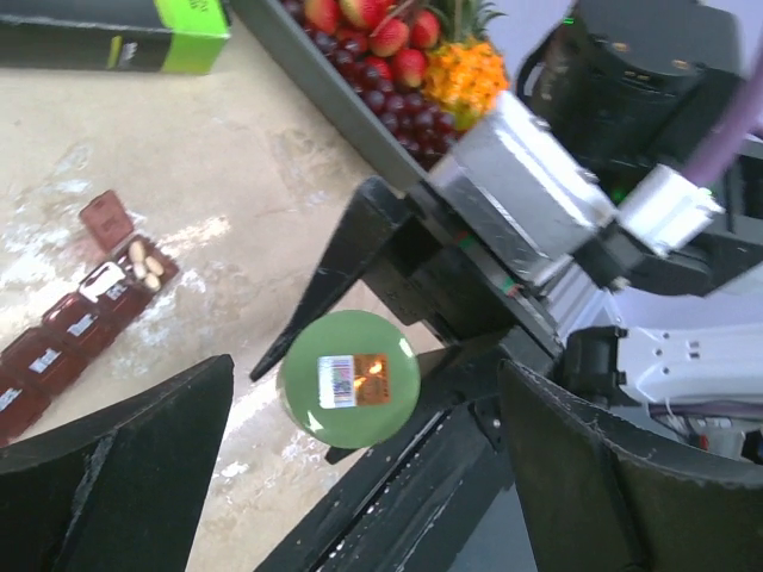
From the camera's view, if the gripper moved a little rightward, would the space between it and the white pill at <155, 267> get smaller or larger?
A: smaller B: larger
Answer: B
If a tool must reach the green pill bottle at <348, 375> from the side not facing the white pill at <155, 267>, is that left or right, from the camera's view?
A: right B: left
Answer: A
